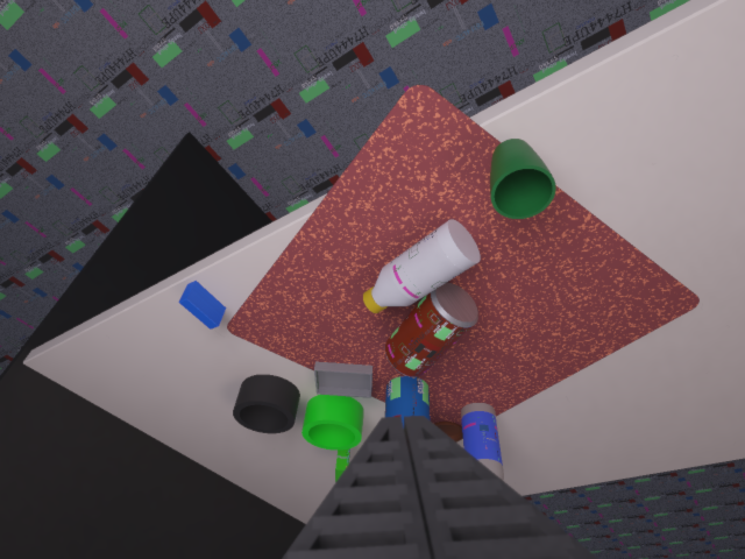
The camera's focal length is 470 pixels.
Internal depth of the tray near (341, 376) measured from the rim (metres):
0.013 meters
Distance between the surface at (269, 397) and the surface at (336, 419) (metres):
0.109 meters
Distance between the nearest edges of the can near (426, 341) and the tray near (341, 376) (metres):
0.082 meters
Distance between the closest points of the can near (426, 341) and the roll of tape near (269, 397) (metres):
0.205 meters
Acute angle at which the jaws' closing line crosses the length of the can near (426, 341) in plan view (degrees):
63°
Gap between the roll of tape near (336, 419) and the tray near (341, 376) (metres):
0.021 meters
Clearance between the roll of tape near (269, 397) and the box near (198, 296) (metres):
0.148 meters
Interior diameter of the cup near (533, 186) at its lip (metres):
0.048 meters
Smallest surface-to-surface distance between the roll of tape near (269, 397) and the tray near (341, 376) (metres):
0.036 meters
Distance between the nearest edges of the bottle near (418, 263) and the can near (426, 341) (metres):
0.005 meters
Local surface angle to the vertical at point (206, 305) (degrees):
1°
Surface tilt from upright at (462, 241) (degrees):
0°
